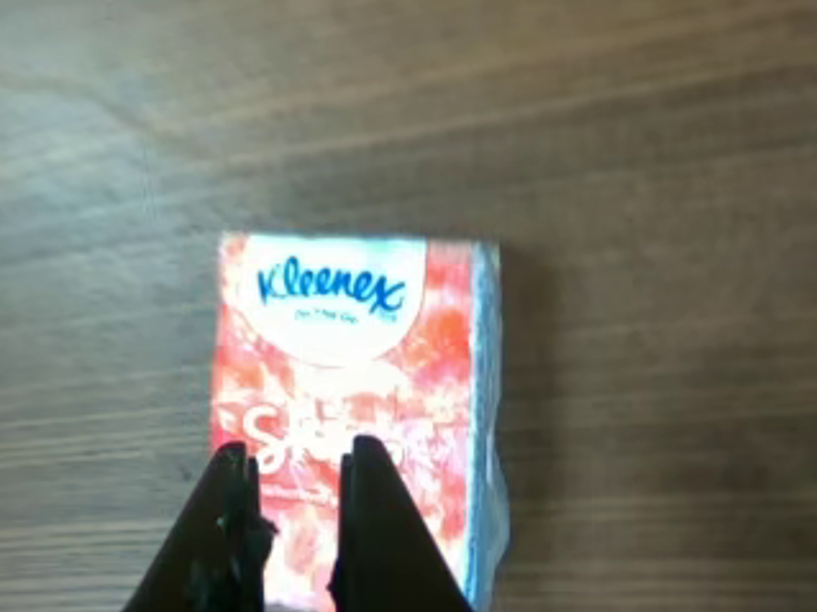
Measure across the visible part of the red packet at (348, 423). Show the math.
Physical size ≈ 5.3 cm
Edge pixels: (213, 423), (493, 423)
Size in the image = 493 − 213 = 280 px
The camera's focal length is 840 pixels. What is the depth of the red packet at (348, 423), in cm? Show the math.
Distance from the camera = focal length × physical size / size in the image = 840 × 5.3 / 280 = 15.9 cm
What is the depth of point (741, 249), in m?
0.161
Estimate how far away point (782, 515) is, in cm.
15.5
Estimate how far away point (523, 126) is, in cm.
17.6
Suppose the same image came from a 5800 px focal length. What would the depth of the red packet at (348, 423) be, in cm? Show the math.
Distance from the camera = focal length × physical size / size in the image = 5800 × 5.3 / 280 = 109.8 cm
